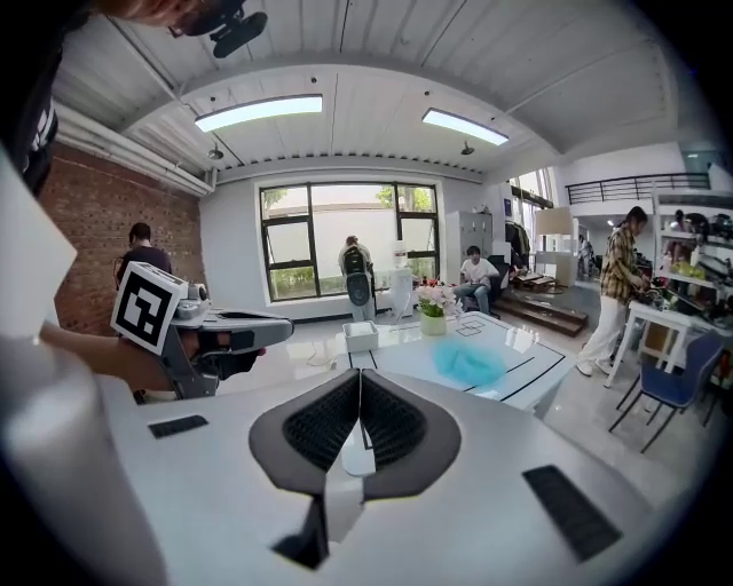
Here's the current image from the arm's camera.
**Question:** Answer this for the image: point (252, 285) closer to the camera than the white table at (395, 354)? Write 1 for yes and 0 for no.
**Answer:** 0

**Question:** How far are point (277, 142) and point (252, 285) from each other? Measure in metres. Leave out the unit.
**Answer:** 2.357

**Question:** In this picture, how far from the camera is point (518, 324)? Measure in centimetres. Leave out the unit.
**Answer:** 212.1

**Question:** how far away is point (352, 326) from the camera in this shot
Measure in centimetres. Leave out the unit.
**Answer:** 71.7

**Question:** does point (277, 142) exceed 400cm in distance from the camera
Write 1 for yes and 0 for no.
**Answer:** 0

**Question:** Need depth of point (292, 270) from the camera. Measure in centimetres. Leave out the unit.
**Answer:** 313.0

